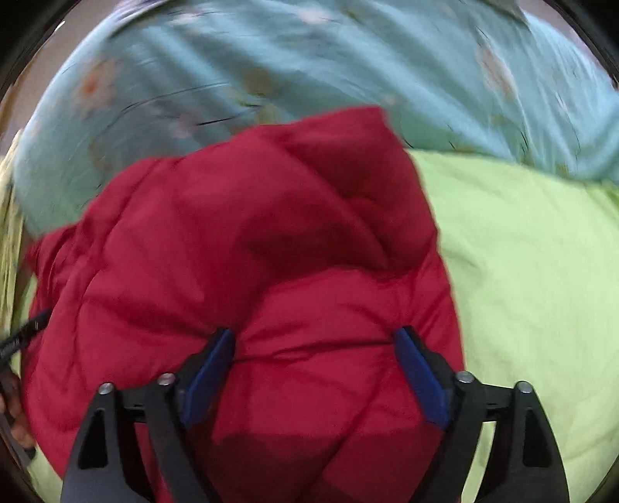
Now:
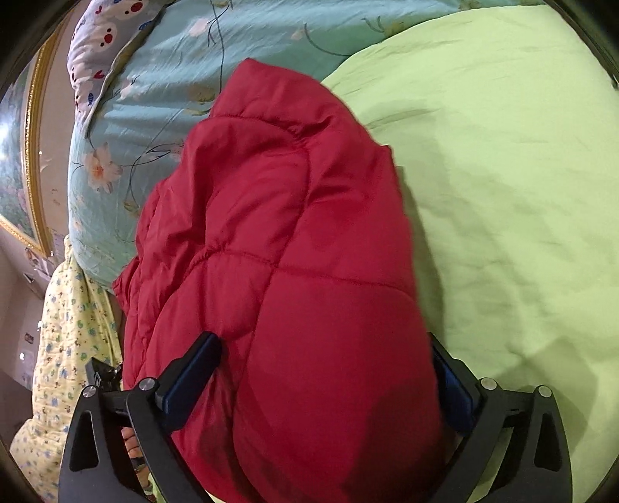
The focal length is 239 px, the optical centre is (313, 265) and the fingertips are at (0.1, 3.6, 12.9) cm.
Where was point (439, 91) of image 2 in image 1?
[485, 248]
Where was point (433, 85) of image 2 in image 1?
[481, 237]
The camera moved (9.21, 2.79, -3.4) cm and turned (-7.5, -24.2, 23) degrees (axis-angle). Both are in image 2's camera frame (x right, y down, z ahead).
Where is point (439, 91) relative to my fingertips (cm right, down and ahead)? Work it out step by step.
Same point in image 1: (485, 248)
Lens distortion: too large to triangulate
Depth by eye ≈ 12.5 cm
Right of the camera ≈ 9.5 cm
Down from the camera ≈ -13.0 cm
From the fingertips = (right, down, depth) - fingertips = (9.5, -13.0, 12.5) - (0.1, 3.6, 12.9) = (9.4, -16.6, -0.4) cm
If I closed now, would that point be between the fingertips? no
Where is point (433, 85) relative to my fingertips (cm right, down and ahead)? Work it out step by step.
Same point in image 1: (481, 237)
Lens distortion: too large to triangulate
Depth by eye ≈ 12.9 cm
Right of the camera ≈ 9.4 cm
Down from the camera ≈ -14.0 cm
From the fingertips = (right, down, depth) - fingertips = (9.4, -14.0, 12.9) - (0.1, 3.6, 12.9) = (9.3, -17.6, 0.0) cm
If I closed now, would that point be between the fingertips? no
